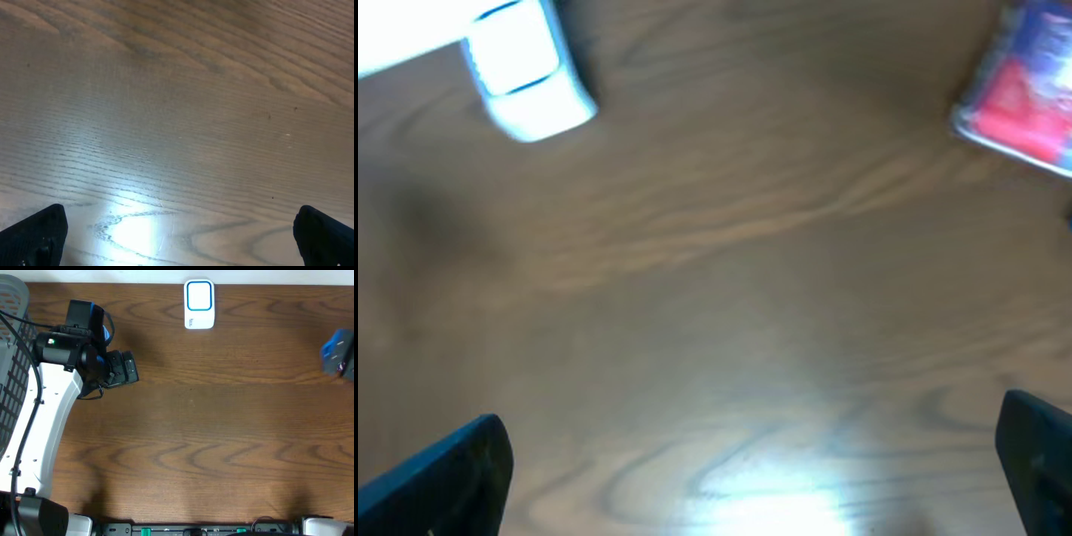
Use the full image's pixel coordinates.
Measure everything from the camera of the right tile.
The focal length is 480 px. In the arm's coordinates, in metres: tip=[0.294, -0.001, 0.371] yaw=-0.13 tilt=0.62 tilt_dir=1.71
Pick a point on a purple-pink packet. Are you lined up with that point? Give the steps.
Purple-pink packet: pixel (1065, 90)
Going straight down, the gripper lands at: (815, 367)
Gap right in the picture ≈ 0.214 m
Gap up in the picture ≈ 0.231 m
Picture right, in the arm's axes = (cos(yaw), sin(yaw)) = (cos(-0.13), sin(-0.13)) = (0.992, -0.130)
Picture up, in the arm's axes = (-sin(yaw), cos(yaw)) = (0.130, 0.992)
Move = gap right × picture right + gap up × picture up = 0.214 × (0.992, -0.130) + 0.231 × (0.130, 0.992) = (0.242, 0.201) m
Target = tip + move = (0.294, -0.001) + (0.242, 0.201) = (0.536, 0.200) m
Length of the move = √(0.242² + 0.201²) = 0.315 m
Lined up (within 0.02 m)? 0.315 ≥ 0.02, so no
